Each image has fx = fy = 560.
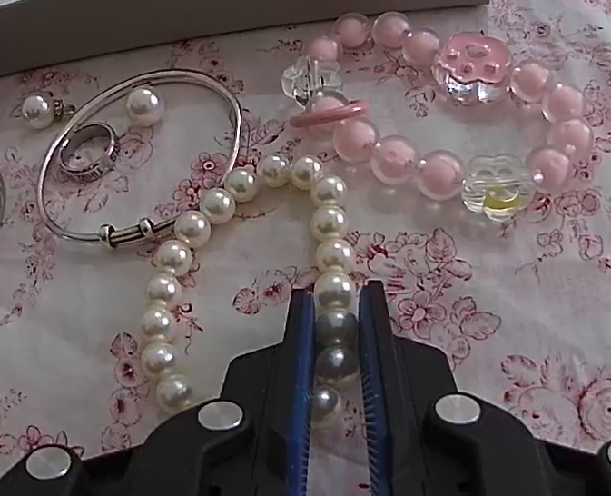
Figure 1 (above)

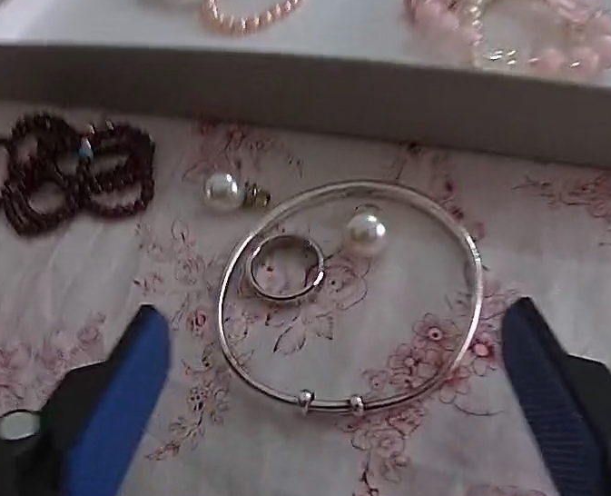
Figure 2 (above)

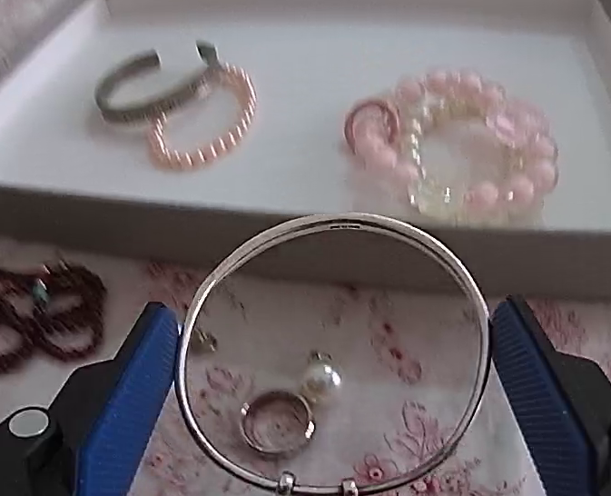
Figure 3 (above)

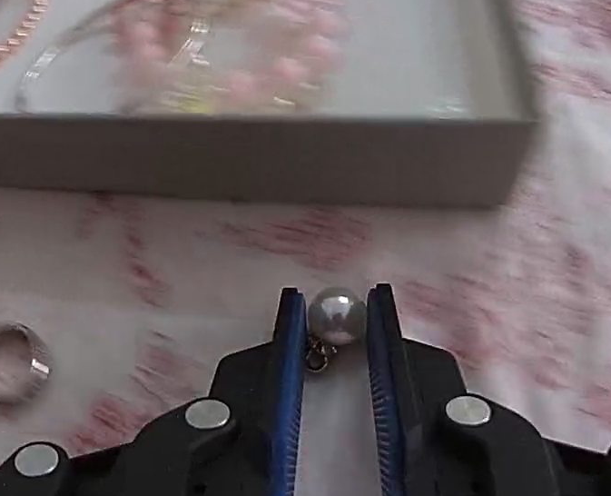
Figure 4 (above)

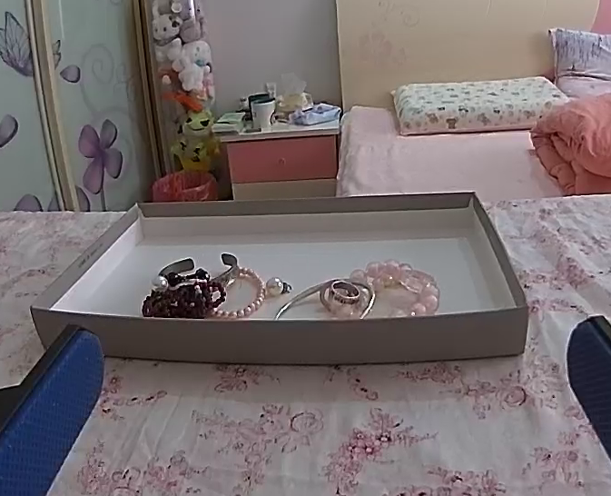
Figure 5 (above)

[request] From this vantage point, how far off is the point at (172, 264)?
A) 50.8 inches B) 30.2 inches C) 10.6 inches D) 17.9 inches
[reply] D
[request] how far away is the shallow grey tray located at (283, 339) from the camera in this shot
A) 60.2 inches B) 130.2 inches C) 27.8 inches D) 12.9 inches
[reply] D
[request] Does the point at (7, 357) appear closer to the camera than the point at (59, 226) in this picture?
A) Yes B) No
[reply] A
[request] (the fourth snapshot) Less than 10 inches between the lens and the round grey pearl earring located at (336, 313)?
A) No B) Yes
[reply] B
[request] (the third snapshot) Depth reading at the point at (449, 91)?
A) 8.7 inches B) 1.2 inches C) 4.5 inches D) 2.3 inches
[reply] A
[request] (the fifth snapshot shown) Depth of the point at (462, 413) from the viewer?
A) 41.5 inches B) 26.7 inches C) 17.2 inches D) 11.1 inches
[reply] D
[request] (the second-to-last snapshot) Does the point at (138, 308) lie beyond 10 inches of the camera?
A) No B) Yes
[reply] A
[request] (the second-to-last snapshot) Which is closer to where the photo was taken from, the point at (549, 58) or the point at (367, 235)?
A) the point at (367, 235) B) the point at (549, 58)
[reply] A
